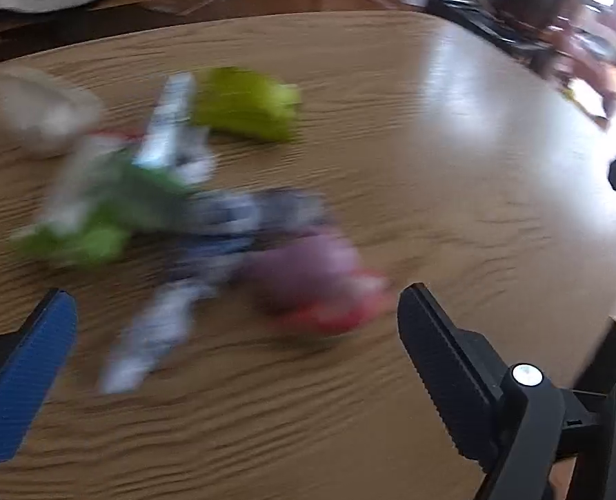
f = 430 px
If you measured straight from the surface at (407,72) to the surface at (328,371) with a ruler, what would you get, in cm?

The distance from the surface at (407,72) to the surface at (328,371) is 38.8 cm.

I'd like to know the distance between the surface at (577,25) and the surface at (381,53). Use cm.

The actual distance between the surface at (577,25) and the surface at (381,53) is close to 150.7 cm.

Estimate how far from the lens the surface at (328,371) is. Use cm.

The depth of the surface at (328,371) is 23.6 cm.

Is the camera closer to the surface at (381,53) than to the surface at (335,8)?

yes

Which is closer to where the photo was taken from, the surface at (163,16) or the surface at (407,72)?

Comparing the surface at (163,16) and the surface at (407,72), the smaller distance from the camera belongs to the surface at (407,72).

